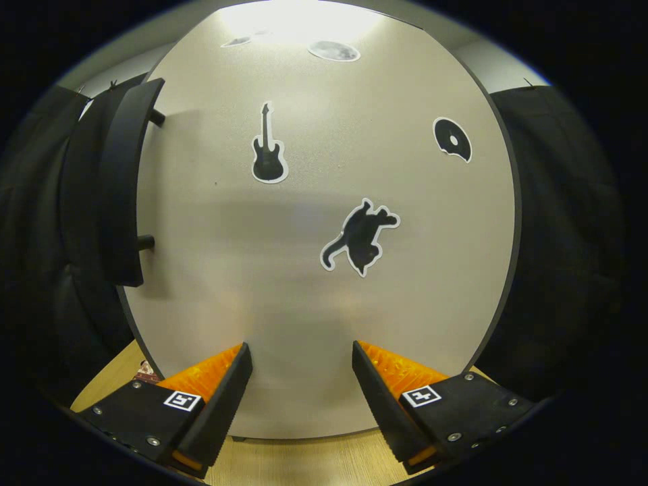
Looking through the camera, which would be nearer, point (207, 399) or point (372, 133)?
point (207, 399)

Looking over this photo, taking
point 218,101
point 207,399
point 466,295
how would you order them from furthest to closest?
point 466,295 → point 218,101 → point 207,399

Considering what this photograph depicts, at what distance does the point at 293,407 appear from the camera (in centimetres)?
16.5

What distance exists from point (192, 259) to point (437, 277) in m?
0.192

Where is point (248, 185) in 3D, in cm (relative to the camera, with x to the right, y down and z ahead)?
(-4.6, -4.1, 12.3)

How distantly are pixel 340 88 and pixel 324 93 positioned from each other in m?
0.016

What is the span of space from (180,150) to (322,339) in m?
0.193

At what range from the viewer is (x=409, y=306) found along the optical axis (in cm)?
16.4

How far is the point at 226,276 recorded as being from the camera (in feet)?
0.428

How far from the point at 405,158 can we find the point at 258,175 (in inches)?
4.20

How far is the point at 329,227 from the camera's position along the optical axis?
0.140 m

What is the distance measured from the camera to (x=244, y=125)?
11.6 cm

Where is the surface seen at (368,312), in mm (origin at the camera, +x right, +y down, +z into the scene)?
(36, 62, 158)

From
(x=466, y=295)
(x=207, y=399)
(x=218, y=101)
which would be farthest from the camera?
(x=466, y=295)

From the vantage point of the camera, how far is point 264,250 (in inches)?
5.20

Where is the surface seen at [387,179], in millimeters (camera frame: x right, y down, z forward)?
(46, -51, 141)

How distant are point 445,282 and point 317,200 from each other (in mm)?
139

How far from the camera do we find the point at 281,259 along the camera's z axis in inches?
5.34

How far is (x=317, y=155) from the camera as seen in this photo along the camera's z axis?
0.129 m

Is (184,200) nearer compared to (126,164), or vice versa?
(126,164)

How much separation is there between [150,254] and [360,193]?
6.13 inches

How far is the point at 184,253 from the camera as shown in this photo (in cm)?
12.2
